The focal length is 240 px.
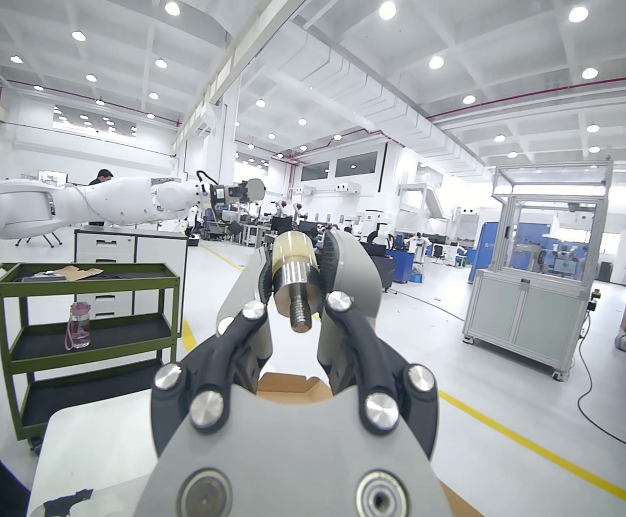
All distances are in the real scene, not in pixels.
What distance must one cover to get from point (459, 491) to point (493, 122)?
19.756 feet

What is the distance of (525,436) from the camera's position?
1.22 metres

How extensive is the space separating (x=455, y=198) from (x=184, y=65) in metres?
6.69

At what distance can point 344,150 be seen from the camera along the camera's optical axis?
22.832 feet

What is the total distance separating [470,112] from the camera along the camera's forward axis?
454.9 cm

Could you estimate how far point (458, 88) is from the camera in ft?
13.44

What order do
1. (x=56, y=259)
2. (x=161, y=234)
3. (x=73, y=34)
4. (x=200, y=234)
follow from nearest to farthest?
(x=161, y=234), (x=56, y=259), (x=73, y=34), (x=200, y=234)

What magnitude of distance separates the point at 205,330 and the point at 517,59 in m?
5.61

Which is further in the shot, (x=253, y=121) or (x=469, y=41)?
(x=253, y=121)

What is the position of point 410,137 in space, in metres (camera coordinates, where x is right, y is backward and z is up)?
(2.295, -5.094, 2.422)

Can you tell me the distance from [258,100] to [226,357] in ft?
20.23

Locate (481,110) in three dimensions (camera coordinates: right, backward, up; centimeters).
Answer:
(348.5, -441.5, 272.0)

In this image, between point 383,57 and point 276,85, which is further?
point 276,85

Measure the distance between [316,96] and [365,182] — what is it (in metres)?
2.82

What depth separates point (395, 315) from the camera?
2.93 meters

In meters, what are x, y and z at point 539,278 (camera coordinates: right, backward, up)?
(2.068, -1.936, -0.281)

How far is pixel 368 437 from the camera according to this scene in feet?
0.17

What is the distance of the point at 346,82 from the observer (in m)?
3.80

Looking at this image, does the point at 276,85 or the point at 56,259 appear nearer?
the point at 56,259

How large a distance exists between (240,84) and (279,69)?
3.157 ft

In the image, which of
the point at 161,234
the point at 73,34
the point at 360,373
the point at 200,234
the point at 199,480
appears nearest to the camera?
the point at 199,480

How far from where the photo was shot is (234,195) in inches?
24.58

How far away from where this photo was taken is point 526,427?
1292 mm
